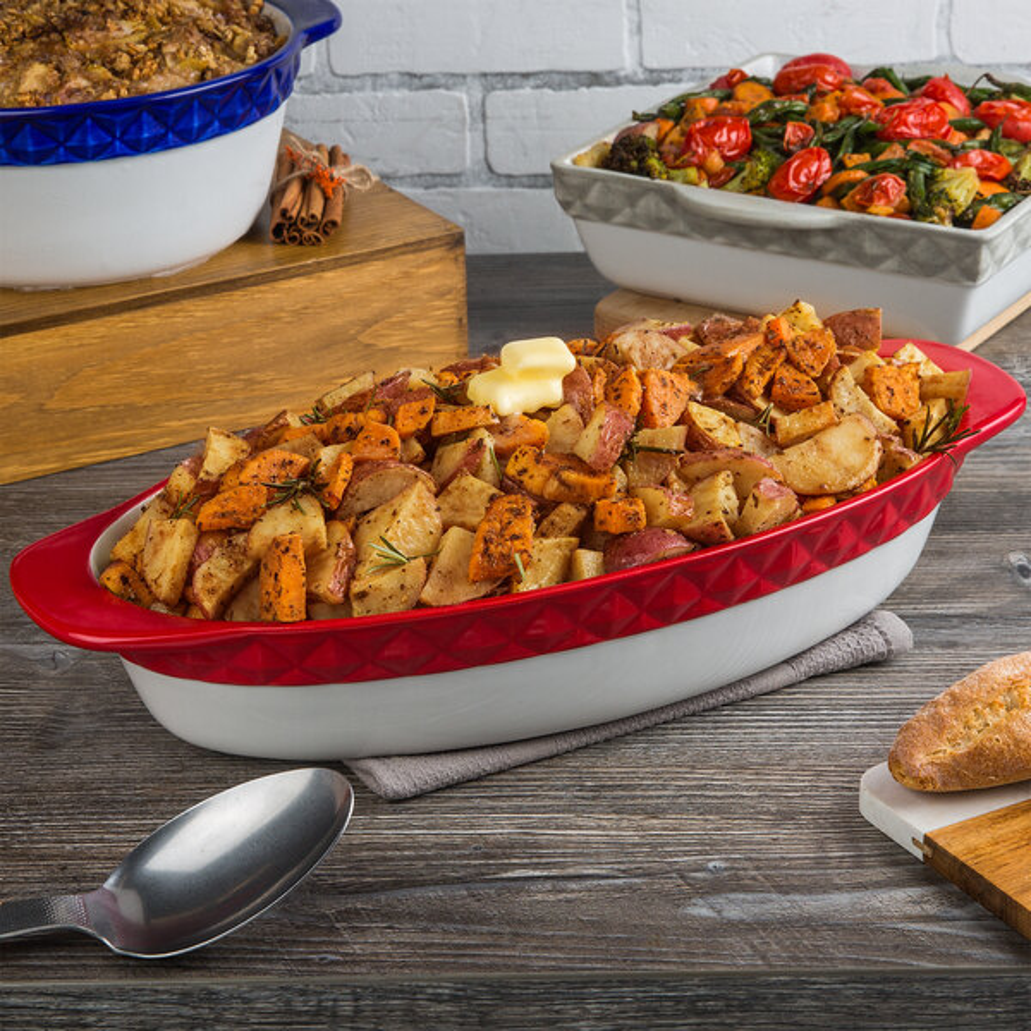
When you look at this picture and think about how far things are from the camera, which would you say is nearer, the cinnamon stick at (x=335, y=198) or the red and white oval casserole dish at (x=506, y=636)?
The red and white oval casserole dish
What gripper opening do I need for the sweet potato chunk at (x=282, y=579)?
17 millimetres
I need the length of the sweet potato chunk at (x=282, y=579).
33 millimetres
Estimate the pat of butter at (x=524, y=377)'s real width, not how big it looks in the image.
29 millimetres
